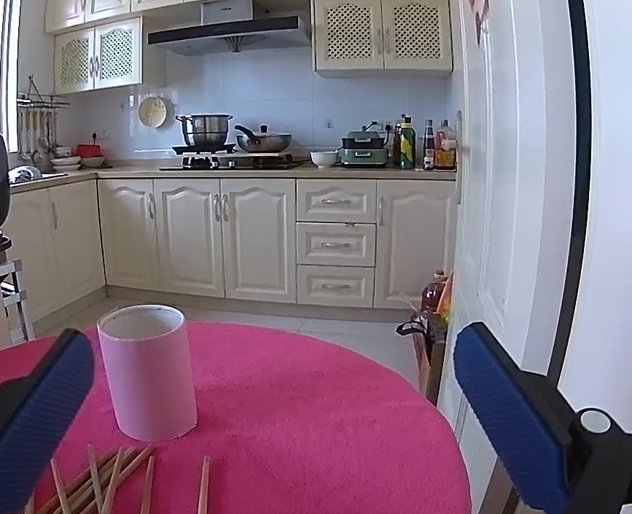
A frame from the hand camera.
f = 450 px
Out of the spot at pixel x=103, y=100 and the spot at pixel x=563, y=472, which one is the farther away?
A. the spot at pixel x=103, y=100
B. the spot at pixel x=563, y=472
A.
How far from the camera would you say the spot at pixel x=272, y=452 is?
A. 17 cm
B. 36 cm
B.
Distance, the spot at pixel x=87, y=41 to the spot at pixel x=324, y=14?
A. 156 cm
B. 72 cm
A.
